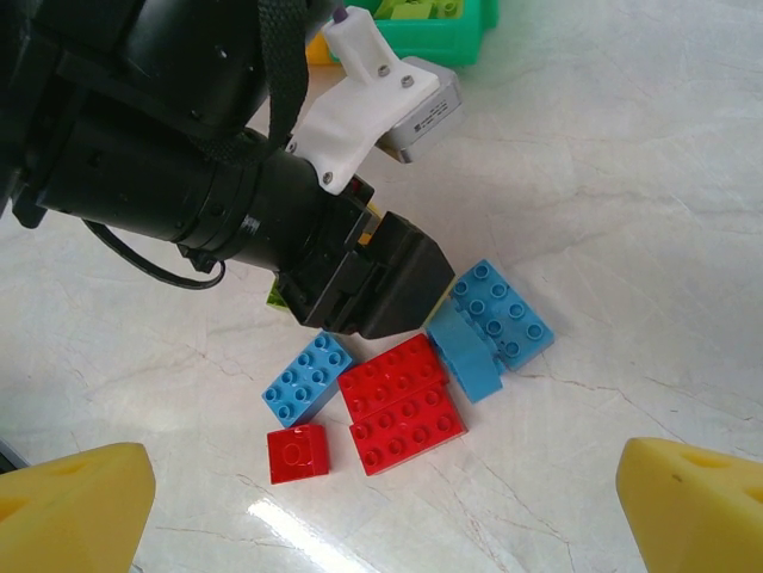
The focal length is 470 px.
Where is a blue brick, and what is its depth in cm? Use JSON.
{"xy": [303, 388], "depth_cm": 30.5}
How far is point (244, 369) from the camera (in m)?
0.350
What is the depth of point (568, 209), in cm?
30.3
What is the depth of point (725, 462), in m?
0.077
